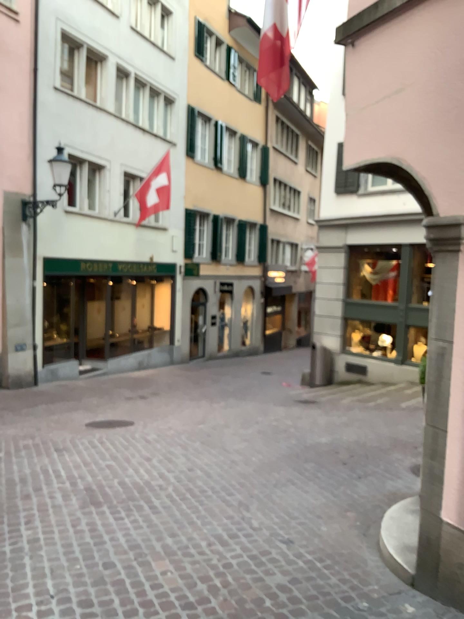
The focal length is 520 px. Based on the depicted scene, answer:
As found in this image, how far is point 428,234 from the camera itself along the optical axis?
302cm

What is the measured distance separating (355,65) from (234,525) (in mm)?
3528

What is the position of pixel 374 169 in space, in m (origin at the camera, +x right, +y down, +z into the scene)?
(0.95, -0.93, 3.51)

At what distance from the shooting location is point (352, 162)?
12.1 feet

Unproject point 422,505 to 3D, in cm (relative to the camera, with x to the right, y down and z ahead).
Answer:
(114, 119, 315)

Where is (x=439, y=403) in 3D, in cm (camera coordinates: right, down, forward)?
(119, 55, 302)

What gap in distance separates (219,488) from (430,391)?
2.34 meters

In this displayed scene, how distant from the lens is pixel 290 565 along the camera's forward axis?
344 centimetres

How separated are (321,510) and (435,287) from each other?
230 cm

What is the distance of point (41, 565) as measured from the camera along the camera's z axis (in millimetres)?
3303

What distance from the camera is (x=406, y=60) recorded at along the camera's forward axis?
3.30 m

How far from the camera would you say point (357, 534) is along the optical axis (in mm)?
3947

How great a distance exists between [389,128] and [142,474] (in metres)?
3.67

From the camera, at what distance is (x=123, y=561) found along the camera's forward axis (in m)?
3.39

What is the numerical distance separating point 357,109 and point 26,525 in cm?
384

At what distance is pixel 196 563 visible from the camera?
11.2 feet

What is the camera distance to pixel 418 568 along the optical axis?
10.6ft
